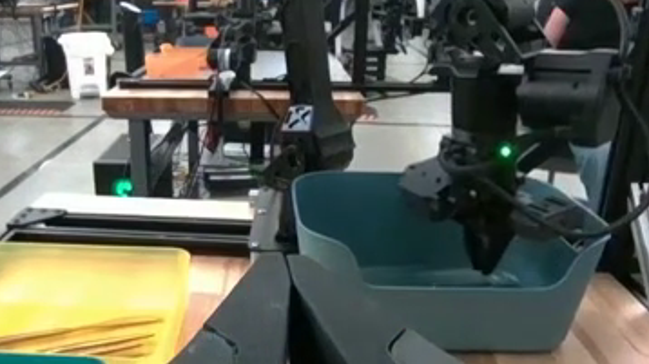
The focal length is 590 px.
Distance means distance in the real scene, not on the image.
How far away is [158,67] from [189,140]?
3.306 ft

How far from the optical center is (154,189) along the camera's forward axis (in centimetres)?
211.5

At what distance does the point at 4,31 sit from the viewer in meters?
5.50

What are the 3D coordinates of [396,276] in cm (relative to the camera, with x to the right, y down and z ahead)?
(7.9, 10.8, 69.3)

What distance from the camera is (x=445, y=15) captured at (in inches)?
20.92

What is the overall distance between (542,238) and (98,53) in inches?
206.73

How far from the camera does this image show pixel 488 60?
1.689ft

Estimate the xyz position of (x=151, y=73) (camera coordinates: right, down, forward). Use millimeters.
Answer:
(-599, -376, 1965)

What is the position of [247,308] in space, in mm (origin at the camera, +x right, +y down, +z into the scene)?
(-11, 17, 80)

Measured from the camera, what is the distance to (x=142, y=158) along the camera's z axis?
1910 mm

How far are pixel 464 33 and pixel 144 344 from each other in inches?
15.84

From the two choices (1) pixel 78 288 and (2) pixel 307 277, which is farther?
(1) pixel 78 288

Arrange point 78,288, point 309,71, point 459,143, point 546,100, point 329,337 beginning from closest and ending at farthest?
point 329,337, point 546,100, point 459,143, point 78,288, point 309,71

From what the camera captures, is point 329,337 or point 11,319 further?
point 11,319

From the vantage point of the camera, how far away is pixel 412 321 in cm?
54.5

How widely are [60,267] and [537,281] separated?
0.51 metres

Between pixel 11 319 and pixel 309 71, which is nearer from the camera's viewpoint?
pixel 11 319

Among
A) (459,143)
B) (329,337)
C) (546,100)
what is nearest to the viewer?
(329,337)

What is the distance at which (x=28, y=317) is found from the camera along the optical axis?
565mm

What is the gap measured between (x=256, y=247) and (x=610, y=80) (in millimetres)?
409

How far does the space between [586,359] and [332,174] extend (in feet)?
0.99

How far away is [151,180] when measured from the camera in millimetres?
1998

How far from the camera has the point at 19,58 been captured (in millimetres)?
5412
